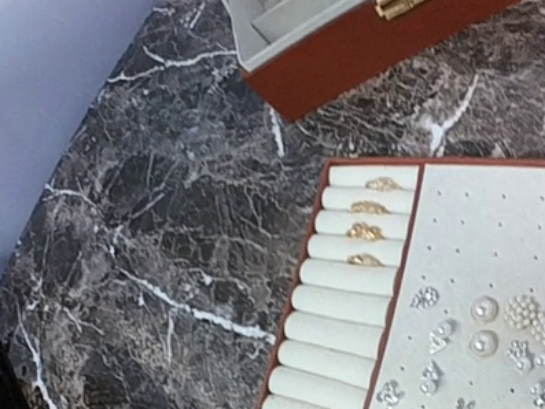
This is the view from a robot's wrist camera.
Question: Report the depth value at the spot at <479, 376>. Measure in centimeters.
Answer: 17.5 centimeters

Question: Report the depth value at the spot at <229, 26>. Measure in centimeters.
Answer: 45.4 centimeters

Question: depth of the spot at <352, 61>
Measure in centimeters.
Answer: 29.8 centimeters

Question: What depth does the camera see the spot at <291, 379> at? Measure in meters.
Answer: 0.229 meters

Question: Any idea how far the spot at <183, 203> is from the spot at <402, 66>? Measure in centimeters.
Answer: 19.9 centimeters

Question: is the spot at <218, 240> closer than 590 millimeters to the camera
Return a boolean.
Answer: True

